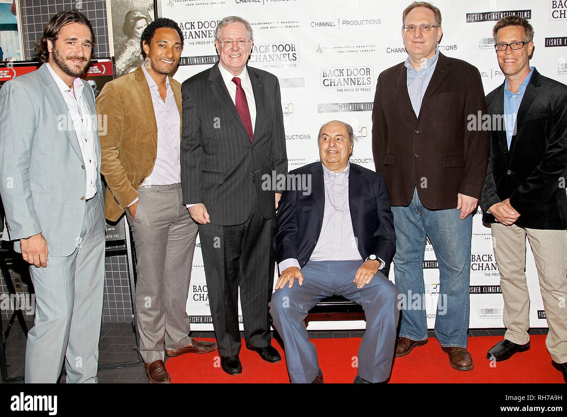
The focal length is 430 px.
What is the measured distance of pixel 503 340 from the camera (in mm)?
3310

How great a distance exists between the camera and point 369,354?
266 centimetres

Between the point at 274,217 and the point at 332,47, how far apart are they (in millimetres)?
1540

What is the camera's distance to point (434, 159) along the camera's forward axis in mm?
3062

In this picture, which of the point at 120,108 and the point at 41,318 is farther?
the point at 120,108

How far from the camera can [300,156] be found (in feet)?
12.4

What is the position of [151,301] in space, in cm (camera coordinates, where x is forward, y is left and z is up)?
(318, 96, -68)

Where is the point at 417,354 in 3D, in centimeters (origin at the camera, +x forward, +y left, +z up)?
(337, -104, -114)

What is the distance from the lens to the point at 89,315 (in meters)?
2.79

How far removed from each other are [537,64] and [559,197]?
1.24 m

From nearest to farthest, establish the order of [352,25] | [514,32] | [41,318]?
[41,318]
[514,32]
[352,25]

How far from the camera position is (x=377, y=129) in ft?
10.9

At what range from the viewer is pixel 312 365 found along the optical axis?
2.70 metres

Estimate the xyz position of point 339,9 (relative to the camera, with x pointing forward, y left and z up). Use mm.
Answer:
(3576, -466, 1653)

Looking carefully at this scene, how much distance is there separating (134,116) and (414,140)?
6.54ft

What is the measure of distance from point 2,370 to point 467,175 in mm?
3680

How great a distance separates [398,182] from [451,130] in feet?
1.69

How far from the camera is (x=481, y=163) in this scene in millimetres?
3005

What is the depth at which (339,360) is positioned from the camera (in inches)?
132

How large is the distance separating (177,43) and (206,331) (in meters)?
2.51

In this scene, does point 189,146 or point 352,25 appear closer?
point 189,146

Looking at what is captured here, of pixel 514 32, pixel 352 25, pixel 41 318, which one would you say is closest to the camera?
pixel 41 318

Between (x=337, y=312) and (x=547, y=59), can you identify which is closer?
(x=337, y=312)
